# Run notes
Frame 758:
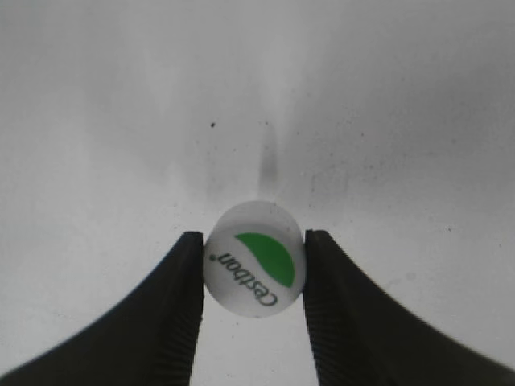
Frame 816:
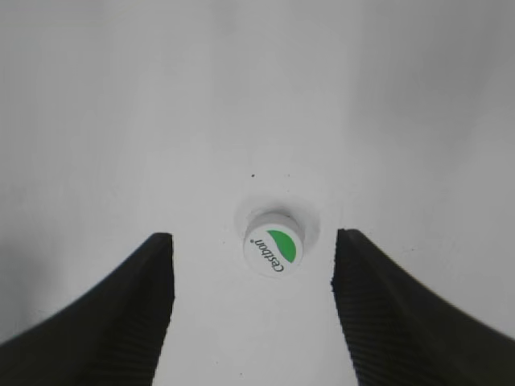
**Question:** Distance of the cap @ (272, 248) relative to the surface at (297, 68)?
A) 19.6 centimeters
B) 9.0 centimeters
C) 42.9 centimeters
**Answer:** B)

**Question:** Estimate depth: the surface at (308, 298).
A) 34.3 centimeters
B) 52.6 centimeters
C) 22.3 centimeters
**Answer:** C)

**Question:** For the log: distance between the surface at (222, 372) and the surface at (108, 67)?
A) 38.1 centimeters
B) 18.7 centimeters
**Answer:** B)

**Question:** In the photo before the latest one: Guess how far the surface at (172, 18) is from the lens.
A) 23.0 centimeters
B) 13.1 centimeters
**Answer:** B)

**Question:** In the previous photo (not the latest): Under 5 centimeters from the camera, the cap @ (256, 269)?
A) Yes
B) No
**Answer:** B)

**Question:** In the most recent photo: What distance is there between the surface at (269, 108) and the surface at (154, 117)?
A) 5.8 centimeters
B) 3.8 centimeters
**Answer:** A)

